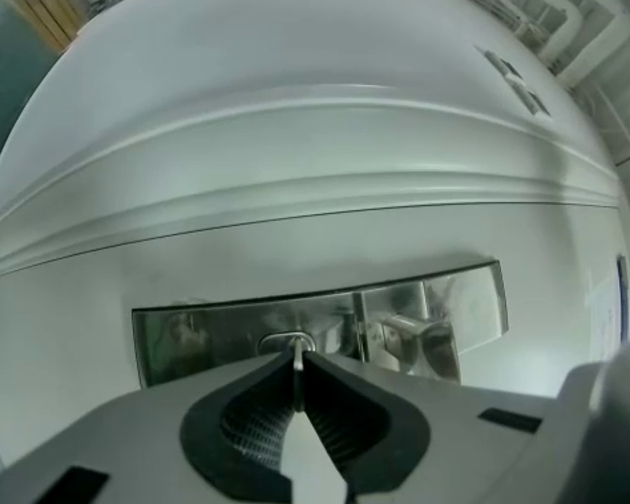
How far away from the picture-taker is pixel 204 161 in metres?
0.139

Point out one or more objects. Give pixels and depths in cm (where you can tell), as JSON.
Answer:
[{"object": "brushed steel rectangular lock plate", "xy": [211, 341], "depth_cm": 12.3}, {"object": "white door", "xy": [263, 119], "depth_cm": 14.2}, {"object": "thin silver metal key", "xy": [297, 349]}]

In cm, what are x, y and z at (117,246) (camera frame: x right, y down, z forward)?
(-17.3, -0.6, 13.0)

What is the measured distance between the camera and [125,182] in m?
0.130

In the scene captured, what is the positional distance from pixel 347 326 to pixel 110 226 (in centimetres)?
21.9

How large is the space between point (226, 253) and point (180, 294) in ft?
0.160

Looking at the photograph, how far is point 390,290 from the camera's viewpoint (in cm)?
13.7

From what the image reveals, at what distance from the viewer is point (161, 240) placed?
135 mm

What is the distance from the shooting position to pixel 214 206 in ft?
0.464

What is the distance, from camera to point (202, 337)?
123 millimetres

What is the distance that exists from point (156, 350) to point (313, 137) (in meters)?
0.208

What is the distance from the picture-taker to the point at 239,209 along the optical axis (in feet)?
0.472

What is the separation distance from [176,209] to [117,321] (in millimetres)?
111

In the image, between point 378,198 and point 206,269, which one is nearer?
point 206,269

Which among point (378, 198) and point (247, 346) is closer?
point (247, 346)

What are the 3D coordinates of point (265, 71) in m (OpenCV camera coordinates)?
(-0.051, -0.205, 0.177)

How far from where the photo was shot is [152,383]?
112 millimetres

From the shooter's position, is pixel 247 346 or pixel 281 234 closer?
pixel 247 346
